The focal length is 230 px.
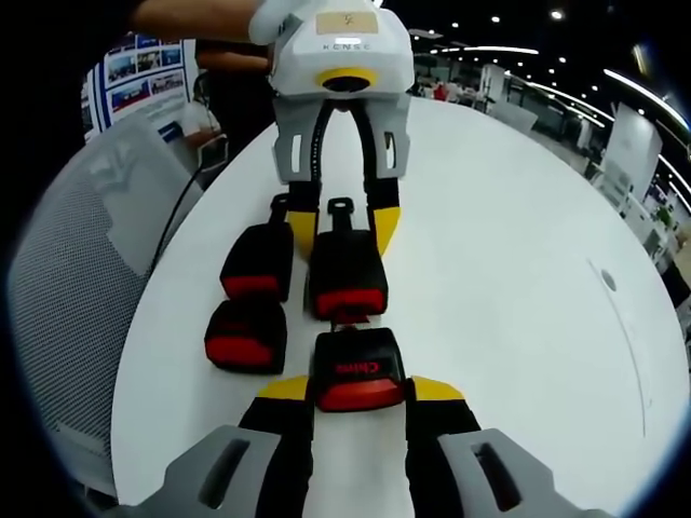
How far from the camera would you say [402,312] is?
166 mm

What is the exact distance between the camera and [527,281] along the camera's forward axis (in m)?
0.183

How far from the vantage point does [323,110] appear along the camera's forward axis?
12.9 centimetres

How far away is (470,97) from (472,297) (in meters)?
5.796

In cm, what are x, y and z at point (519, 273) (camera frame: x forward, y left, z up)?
(19.0, -17.1, -0.7)

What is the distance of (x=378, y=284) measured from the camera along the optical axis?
0.144 metres

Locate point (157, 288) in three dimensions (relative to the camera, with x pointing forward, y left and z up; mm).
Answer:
(174, 205, -23)

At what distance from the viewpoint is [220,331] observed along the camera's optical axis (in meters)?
0.119

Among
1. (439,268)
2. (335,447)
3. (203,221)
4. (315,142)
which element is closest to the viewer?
(335,447)

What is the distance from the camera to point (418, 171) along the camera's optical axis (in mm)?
323

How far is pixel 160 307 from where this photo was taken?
16.0 cm

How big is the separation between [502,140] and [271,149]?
2.377 feet

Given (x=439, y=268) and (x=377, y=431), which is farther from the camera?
(x=439, y=268)

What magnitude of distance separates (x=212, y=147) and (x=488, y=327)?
1.919m

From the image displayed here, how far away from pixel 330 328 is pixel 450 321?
0.294 ft

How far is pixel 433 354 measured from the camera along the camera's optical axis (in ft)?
0.469

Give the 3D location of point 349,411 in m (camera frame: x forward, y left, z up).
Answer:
(0.102, 0.002, -0.075)

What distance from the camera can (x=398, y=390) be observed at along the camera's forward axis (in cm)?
10.2

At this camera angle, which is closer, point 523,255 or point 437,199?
point 523,255

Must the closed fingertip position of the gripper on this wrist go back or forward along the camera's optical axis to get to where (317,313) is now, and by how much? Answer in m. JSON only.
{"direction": "forward", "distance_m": 0.027}

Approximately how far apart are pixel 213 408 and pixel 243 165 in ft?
1.264

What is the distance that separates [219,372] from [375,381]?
11.0 centimetres

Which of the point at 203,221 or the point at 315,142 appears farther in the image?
the point at 203,221

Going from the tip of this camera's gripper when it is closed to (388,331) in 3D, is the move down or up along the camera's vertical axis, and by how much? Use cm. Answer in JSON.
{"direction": "up", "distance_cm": 2.5}

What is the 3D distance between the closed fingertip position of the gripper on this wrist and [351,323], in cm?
3.5

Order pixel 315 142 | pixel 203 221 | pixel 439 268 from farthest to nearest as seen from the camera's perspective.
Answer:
pixel 203 221 > pixel 439 268 > pixel 315 142

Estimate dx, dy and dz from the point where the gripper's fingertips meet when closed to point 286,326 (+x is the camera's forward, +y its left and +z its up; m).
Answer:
(0.028, 0.051, 0.020)
